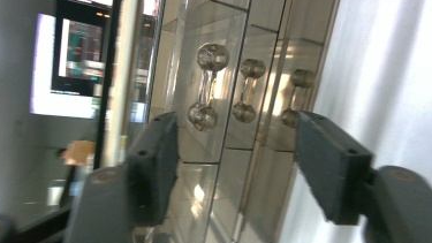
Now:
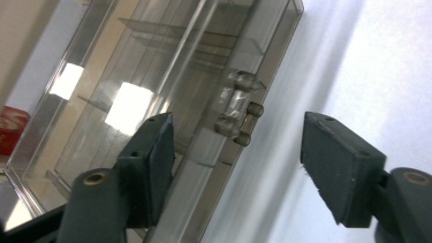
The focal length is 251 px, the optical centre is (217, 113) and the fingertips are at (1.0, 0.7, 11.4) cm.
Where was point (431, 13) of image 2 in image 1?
out of view
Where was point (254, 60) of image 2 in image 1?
[234, 23]
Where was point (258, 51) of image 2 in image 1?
[236, 9]
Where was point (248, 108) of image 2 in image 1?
[294, 80]
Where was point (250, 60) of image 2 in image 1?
[227, 25]
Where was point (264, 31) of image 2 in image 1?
out of view
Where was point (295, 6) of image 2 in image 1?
out of view
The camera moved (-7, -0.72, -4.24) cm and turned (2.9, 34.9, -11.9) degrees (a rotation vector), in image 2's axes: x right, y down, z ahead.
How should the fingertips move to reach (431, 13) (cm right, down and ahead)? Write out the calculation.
Same point in image 1: out of view, so can't triangulate
Depth by eye ~ 18.2 cm
Right of the camera ~ 15.7 cm
Down from the camera ~ -7.3 cm
From the fingertips = (right, down, depth) - fingertips = (15.7, -7.3, 18.2) - (1.0, 0.7, 11.4) = (14.7, -8.0, 6.8) cm
Between the fingers? no
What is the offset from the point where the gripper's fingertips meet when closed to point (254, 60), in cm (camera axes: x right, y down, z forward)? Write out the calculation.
Same point in image 1: (234, 23)
Lens distortion: small
Corrected for the turn = (234, 23) rotated by (-2.9, -34.9, 11.9) degrees = (90, 15)
Parallax in x = 90 - 254 = -164 px
Pixels from centre = 90 - 217 = -127 px
Depth = (focal length * move right - pixels from centre * move ahead) / parallax = (251 * (-7) - (-127) * (-4.24)) / (-164) = (-1757 - 538.48) / (-164) = -2295.48 / (-164) = 14.0 cm
Right of the camera = (x - centre x) * depth / focal length = (254 - 217) * 14.0 / 251 = 2.1 cm
Down from the camera = (y - centre y) * depth / focal length = (60 - 113) * 14.0 / 251 = -3.0 cm
From the fingertips = (right, down, depth) - fingertips = (2.1, -3.0, 14.0) - (1.0, 0.7, 11.4) = (1.1, -3.7, 2.6) cm
Between the fingers? no
